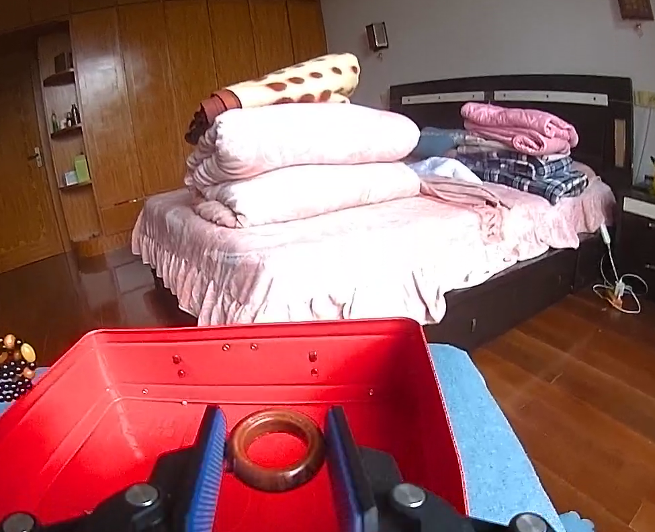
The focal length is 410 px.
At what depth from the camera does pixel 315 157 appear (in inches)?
43.75

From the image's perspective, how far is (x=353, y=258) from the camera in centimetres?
94.8

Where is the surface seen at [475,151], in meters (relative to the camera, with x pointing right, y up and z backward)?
(0.640, 0.499, -1.648)

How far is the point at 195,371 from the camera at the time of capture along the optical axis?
28.9 centimetres

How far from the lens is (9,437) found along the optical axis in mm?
173

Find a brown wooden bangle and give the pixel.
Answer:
(278, 450)

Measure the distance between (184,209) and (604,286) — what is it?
185.5cm

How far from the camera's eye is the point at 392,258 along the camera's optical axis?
99.7 centimetres

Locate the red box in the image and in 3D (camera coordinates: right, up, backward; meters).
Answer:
(154,389), at (-0.136, -0.096, -0.295)

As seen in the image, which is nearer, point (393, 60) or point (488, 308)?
point (488, 308)

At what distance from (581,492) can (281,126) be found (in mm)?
1144

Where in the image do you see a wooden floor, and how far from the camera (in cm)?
(610,416), 90.0 cm

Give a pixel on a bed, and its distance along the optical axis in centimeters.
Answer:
(342, 255), 93.9 centimeters

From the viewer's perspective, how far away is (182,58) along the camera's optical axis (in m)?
2.992

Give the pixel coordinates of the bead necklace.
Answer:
(3,369)

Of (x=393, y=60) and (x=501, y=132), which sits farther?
(x=393, y=60)

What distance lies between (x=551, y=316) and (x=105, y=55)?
11.250ft

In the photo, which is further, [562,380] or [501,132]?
[501,132]

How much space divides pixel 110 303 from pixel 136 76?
193.5cm

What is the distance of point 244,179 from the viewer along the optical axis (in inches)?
42.47

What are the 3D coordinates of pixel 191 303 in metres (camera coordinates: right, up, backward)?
(-0.402, -0.109, -1.180)

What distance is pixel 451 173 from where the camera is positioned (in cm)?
145.0
